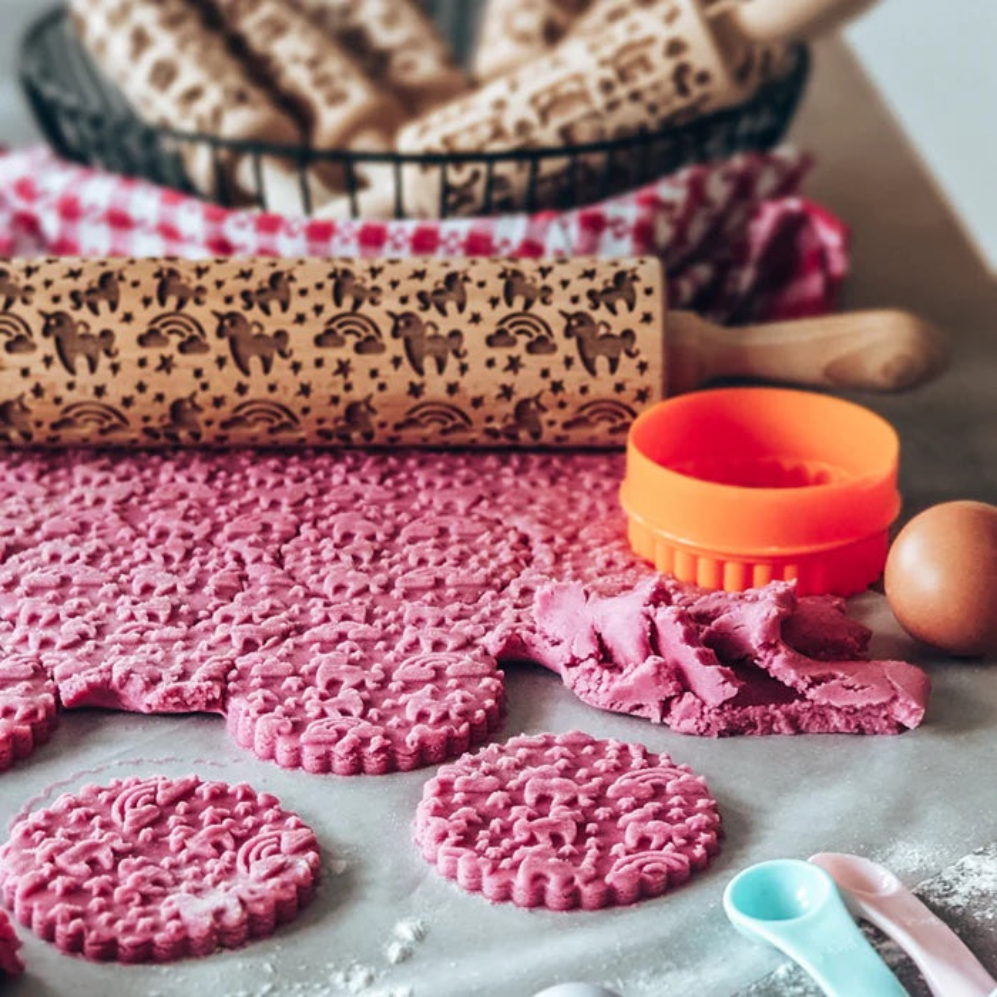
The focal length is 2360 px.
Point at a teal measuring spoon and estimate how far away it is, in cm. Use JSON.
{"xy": [808, 926], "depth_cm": 54.2}
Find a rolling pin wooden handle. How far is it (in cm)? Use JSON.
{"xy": [808, 351], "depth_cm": 75.8}
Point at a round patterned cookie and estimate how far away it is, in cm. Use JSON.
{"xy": [567, 823], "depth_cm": 57.0}
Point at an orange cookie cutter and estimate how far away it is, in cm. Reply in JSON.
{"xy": [762, 490], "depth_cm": 65.3}
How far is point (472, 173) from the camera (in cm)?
80.4
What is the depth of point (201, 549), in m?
0.686
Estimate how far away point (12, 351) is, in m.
0.729
